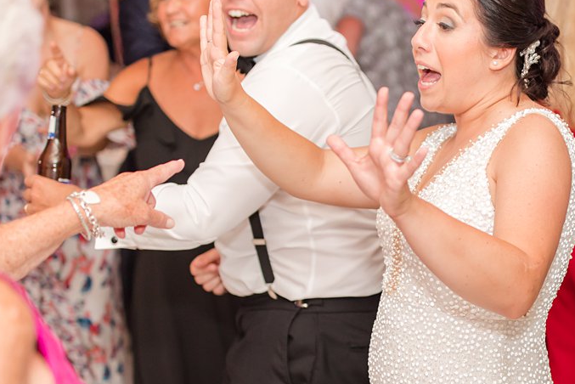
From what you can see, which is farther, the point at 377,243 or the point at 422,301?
the point at 377,243

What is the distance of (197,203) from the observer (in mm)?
2166

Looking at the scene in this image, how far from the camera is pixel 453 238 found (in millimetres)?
1584

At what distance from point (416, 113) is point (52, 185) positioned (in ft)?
2.75

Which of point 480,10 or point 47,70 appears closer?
point 480,10

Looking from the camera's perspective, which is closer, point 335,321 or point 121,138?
point 335,321

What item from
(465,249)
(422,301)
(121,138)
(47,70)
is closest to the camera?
(465,249)

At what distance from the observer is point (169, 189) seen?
217 cm

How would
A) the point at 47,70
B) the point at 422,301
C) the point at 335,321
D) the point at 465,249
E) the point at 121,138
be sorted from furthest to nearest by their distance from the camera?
the point at 121,138 → the point at 47,70 → the point at 335,321 → the point at 422,301 → the point at 465,249

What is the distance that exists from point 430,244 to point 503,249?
0.13m

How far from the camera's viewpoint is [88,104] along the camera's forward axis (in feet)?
10.8

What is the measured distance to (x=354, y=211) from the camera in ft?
7.61

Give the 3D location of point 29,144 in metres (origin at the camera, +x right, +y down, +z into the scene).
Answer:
(-0.75, -0.14, 3.47)

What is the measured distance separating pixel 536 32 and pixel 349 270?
650mm

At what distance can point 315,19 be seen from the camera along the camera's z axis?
2.44 metres

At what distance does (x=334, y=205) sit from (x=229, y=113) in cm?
27

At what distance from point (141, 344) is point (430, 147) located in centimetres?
154

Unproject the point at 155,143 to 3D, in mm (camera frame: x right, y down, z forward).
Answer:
(-346, -128, 3101)

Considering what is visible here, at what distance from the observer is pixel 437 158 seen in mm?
2025

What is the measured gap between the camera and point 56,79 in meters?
2.81

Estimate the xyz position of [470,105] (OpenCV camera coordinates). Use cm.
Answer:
(32, -15, 198)

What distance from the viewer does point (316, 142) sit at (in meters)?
2.30

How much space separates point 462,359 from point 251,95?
710 mm
